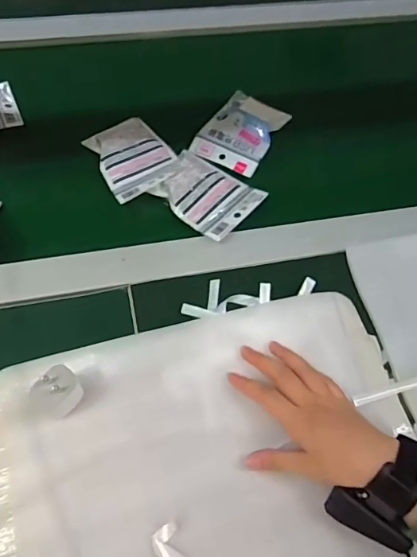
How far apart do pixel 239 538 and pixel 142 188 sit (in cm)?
40.3

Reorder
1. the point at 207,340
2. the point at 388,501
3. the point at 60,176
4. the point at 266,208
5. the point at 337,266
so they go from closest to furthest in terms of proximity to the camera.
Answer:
the point at 388,501
the point at 207,340
the point at 337,266
the point at 60,176
the point at 266,208

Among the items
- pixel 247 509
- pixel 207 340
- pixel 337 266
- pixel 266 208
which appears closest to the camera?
pixel 247 509

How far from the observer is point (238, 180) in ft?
2.06

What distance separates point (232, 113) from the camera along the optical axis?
673mm

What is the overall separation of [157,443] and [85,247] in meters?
0.26

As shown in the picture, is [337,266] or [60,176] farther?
[60,176]

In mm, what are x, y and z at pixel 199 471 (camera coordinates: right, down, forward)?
(-9, 187, 458)

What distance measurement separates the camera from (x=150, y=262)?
548mm

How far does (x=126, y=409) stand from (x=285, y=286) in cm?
21.8

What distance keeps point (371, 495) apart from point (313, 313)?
0.631 feet

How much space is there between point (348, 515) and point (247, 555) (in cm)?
10.0

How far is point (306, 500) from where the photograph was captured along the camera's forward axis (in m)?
0.44

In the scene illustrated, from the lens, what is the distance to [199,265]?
1.817 ft

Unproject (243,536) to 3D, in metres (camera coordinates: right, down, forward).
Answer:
(0.033, 0.239, 0.437)

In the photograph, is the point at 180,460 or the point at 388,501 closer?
the point at 388,501

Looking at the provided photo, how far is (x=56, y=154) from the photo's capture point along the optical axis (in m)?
0.63

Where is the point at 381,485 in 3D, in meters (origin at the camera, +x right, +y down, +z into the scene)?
(0.143, 0.171, 0.392)

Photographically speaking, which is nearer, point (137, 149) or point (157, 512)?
point (157, 512)

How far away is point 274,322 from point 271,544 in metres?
0.22

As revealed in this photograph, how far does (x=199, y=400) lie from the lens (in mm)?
472

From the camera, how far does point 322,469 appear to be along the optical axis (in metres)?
0.42

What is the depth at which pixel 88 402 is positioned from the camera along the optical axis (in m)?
0.47
